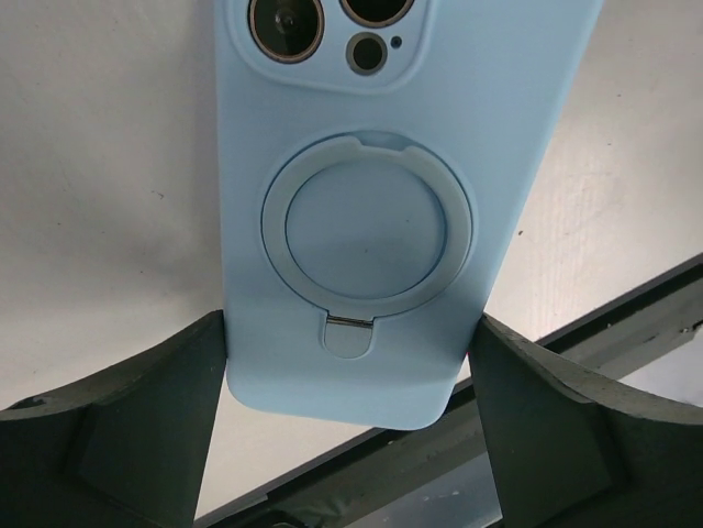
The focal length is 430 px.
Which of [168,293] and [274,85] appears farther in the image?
[168,293]

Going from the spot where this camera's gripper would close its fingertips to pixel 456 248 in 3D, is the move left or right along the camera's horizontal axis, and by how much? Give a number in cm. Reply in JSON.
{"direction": "right", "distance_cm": 2.9}

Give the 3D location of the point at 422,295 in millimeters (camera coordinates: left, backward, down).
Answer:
(-19, -124, 7)

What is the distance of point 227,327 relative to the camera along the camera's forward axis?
135mm

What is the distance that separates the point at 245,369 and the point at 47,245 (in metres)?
0.069

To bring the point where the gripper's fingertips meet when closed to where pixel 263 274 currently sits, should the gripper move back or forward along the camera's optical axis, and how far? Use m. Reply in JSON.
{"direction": "back", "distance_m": 0.028}

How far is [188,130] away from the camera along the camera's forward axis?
116 mm

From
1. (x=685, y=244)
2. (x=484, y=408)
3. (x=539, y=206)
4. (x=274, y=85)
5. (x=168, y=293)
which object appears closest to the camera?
(x=274, y=85)

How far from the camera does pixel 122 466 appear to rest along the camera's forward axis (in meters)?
0.079

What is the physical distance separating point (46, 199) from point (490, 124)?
0.378 ft

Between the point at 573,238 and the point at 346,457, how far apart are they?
0.212 metres

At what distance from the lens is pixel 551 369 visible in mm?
93

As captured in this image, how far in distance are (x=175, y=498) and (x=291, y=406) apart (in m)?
0.055

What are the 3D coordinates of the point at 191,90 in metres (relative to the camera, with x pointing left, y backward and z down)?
(0.042, -0.110, -0.046)

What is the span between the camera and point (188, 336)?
0.117m

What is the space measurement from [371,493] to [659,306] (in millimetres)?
287

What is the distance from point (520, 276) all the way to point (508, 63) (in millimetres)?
160

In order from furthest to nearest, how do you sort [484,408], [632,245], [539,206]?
[632,245] > [539,206] > [484,408]

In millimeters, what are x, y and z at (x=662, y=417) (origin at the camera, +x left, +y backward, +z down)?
(-45, -63, 22)

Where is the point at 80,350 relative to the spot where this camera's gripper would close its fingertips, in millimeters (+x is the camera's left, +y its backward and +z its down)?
(97, -4, 11)

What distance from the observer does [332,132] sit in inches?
3.86

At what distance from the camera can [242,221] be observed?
0.371ft

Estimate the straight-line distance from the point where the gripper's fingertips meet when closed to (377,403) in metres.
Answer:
0.031

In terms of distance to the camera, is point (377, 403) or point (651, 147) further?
point (651, 147)

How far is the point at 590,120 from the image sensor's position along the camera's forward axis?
17.2 centimetres

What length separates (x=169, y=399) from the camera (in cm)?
9.9

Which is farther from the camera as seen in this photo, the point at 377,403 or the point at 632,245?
the point at 632,245
